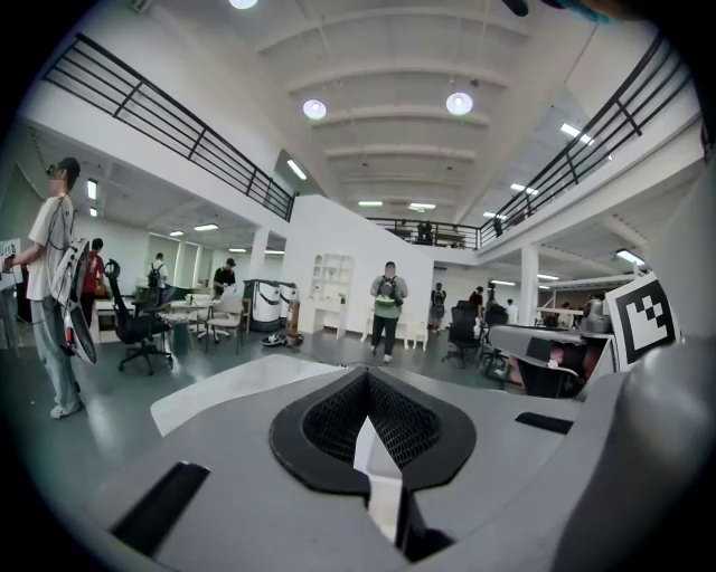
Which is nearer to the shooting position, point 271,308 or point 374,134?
point 271,308

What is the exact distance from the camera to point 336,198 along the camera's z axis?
677.8 centimetres

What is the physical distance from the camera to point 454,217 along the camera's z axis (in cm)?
682.7

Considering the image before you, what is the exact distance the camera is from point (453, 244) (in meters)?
5.189

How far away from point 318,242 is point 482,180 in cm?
528.9

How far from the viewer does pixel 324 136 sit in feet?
14.594

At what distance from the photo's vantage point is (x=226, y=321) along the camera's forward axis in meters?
1.939

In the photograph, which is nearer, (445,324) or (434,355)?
(434,355)

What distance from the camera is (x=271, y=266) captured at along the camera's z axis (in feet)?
23.217

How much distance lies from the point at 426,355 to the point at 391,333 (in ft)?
3.517

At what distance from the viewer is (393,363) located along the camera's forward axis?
2.565 metres

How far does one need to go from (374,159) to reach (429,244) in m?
3.619

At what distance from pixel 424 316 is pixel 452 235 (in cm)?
312.2

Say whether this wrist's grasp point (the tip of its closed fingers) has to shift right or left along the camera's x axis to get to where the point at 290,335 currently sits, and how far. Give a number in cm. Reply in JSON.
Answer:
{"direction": "left", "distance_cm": 132.1}

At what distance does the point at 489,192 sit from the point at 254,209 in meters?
7.891

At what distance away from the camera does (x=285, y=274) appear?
412.8cm

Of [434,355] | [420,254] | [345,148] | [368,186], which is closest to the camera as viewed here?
[434,355]

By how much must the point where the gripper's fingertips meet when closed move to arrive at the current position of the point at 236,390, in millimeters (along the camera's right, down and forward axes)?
(-415, 285, 312)

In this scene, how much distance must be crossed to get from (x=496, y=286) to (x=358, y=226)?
5534mm

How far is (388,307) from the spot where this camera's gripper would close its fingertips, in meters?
2.541

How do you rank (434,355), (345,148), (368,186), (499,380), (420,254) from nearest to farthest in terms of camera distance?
(499,380) → (434,355) → (420,254) → (345,148) → (368,186)

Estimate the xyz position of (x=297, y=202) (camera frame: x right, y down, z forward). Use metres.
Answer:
(-1.859, -2.371, 4.356)

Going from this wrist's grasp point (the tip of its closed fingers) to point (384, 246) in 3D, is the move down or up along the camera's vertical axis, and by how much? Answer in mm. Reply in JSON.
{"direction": "up", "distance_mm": 983}

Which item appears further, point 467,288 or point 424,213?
point 424,213

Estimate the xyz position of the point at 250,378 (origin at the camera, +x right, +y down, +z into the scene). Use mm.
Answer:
(-415, 341, 513)

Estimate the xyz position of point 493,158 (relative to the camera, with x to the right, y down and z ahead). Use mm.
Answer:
(3639, -3562, 3314)

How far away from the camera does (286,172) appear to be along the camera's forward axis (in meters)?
5.461
